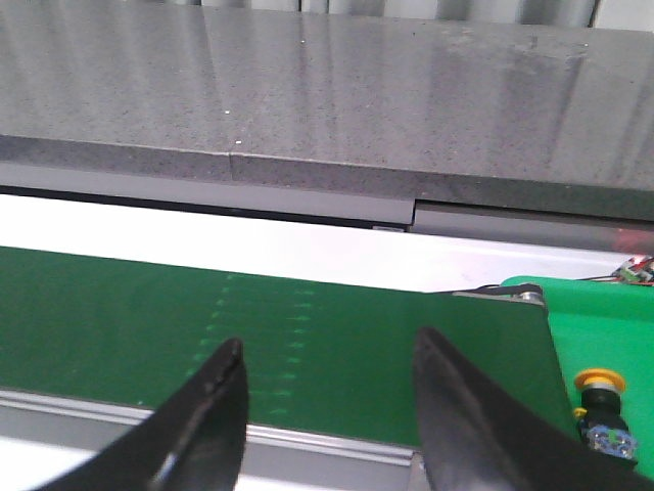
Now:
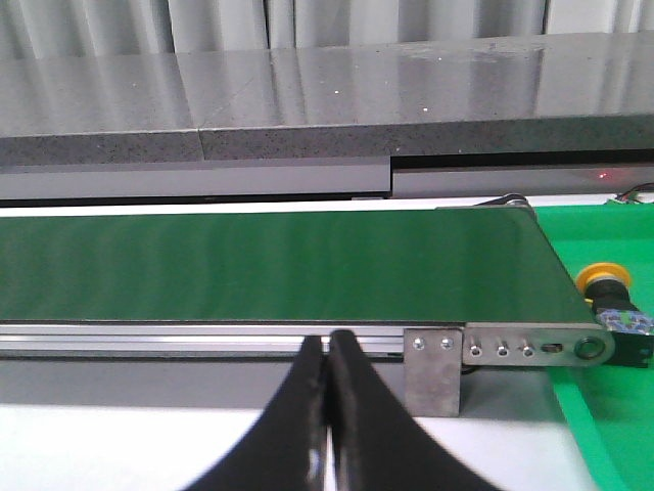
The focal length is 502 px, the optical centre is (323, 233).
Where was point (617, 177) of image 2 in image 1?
[636, 239]
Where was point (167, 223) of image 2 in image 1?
[200, 282]
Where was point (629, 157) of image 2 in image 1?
[650, 222]
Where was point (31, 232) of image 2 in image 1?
[73, 279]
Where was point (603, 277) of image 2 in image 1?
[598, 385]
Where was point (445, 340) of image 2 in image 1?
hidden
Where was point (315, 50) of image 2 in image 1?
[348, 22]
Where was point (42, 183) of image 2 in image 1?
[73, 181]
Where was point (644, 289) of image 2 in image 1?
[636, 384]
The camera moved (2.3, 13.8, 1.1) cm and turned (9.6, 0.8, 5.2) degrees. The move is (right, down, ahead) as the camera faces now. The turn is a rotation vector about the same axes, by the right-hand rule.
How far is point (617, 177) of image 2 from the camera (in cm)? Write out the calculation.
In image 1: (636, 239)
Lens distortion: small
Corrected for the turn = (636, 239) rotated by (-9.6, -0.8, -5.2) degrees = (633, 295)
Shift in y = 295 − 177 = 118 px
Pixels from centre = 295 − 233 = 62 px
Depth = (focal length × move down − pixels from centre × move ahead) / shift = (502 × 13.8 − 62 × 1.1) / 118 = (6927.6 − 68.2) / 118 = 6859.4 / 118 = 58.1 cm
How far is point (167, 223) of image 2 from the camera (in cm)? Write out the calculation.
In image 1: (200, 282)
Lens distortion: small
Corrected for the turn = (200, 282) rotated by (-9.6, -0.8, -5.2) degrees = (197, 381)
Shift in y = 381 − 223 = 158 px
Pixels from centre = 381 − 233 = 148 px
Depth = (focal length × move down − pixels from centre × move ahead) / shift = (502 × 13.8 − 148 × 1.1) / 158 = (6927.6 − 162.8) / 158 = 6764.8 / 158 = 42.8 cm
